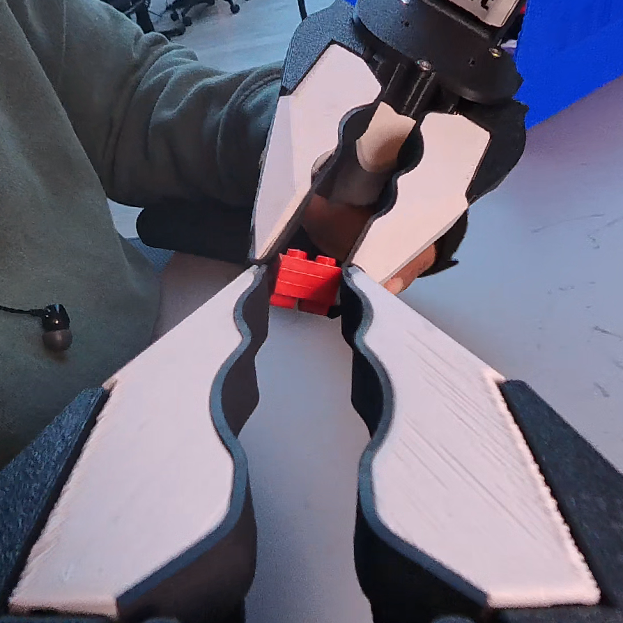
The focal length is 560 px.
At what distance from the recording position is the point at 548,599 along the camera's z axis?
6.2 centimetres

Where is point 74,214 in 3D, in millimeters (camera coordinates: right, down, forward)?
(-131, -53, 314)

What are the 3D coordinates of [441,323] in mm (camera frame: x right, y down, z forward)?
(68, 7, 294)

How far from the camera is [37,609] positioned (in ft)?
0.20

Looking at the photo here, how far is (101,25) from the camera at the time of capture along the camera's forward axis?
0.38 metres

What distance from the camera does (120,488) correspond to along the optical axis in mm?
76

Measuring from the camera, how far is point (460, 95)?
0.706 ft

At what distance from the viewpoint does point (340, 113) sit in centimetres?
18.8

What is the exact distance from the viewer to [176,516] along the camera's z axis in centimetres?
7.2

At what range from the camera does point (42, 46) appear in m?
0.35

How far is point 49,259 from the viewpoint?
282mm

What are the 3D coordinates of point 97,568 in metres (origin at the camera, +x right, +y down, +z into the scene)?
(-0.025, 0.030, 0.065)
